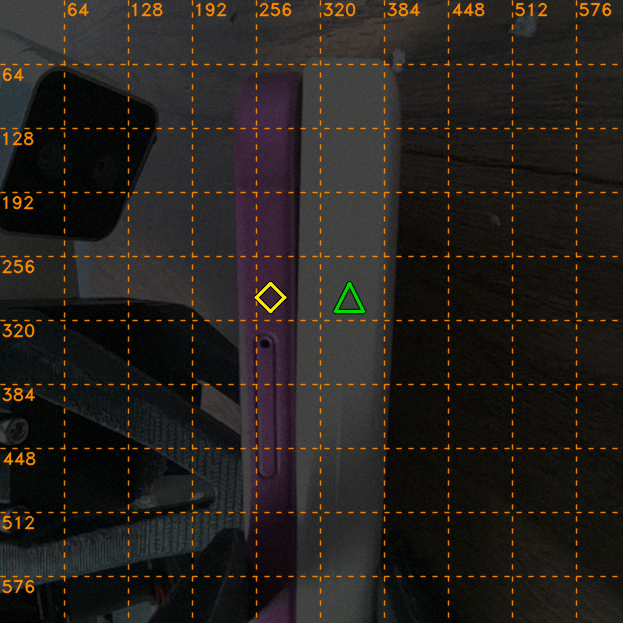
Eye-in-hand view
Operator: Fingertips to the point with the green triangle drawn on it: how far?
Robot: 4.8 centimetres.
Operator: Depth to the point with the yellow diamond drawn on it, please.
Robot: 7.6 centimetres.
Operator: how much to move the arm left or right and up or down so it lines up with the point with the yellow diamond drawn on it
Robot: Left by 0.6 centimetres, up by 4.6 centimetres.
